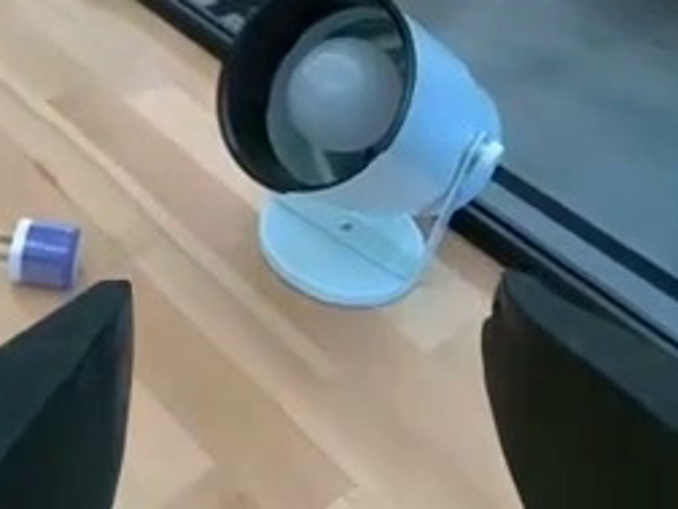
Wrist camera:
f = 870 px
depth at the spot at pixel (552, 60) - 2.68 m
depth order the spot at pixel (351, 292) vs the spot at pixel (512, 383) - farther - The spot at pixel (351, 292)
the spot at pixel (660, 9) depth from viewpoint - 3.13 m
